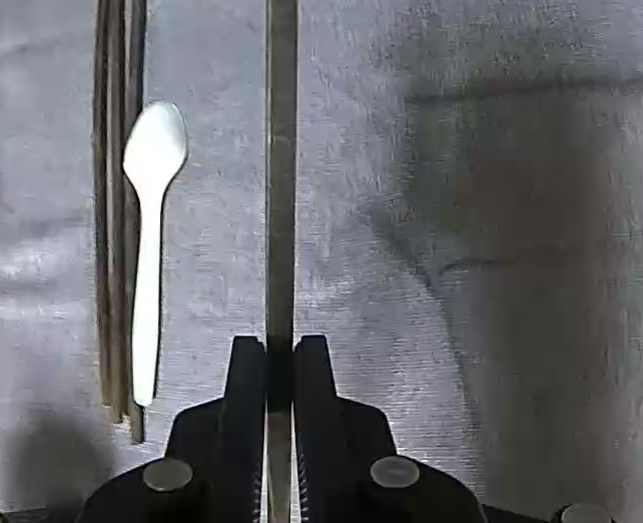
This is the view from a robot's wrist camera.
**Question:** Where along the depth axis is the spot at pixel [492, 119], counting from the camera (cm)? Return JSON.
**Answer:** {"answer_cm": 22.2}

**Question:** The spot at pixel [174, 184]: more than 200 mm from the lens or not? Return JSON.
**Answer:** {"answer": true}

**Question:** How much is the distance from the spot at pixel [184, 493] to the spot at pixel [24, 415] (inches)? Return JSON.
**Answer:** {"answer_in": 9.3}

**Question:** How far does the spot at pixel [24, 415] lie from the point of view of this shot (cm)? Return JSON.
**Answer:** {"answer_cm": 27.1}

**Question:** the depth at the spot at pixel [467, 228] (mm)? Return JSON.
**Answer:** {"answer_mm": 218}

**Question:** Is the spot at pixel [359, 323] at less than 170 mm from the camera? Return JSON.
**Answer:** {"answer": false}

